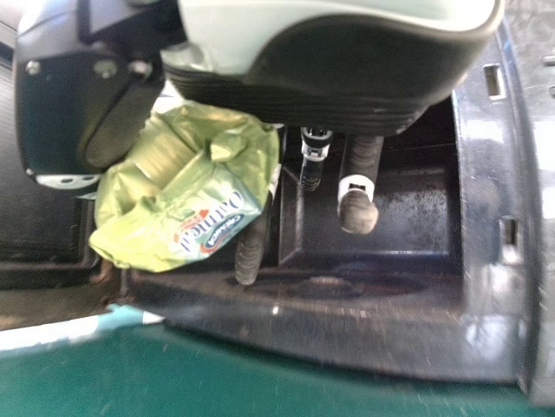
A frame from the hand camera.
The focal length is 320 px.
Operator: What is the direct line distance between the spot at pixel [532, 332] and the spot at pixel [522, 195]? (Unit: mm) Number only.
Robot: 68
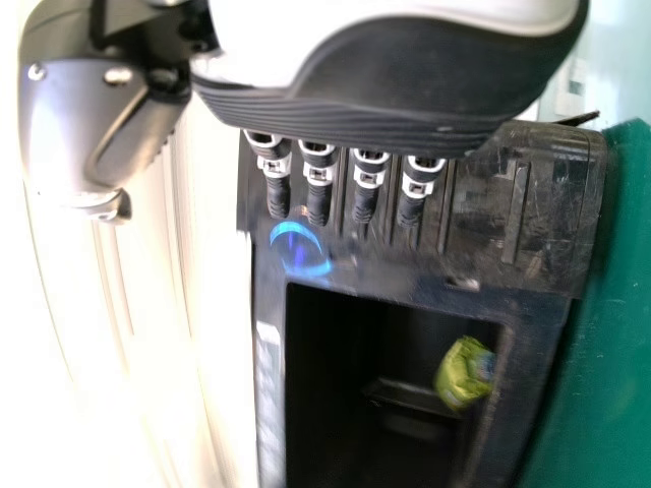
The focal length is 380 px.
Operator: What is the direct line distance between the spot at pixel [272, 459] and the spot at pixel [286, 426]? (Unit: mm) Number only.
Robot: 52
